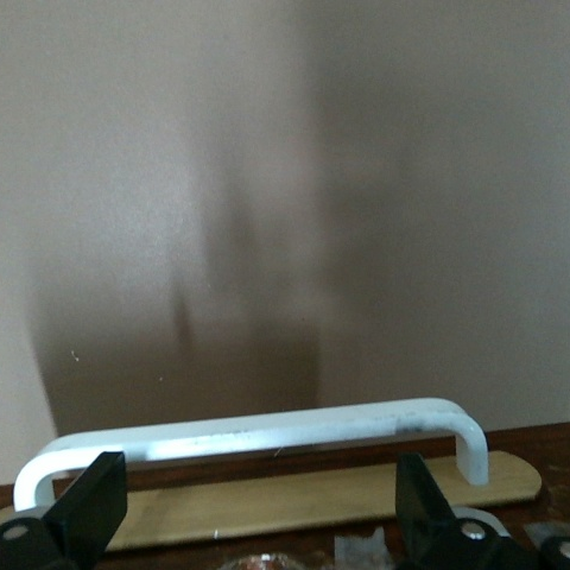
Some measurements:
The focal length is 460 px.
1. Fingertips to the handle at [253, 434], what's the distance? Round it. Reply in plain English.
The separation between the fingertips and the handle at [253, 434] measures 1 centimeter.
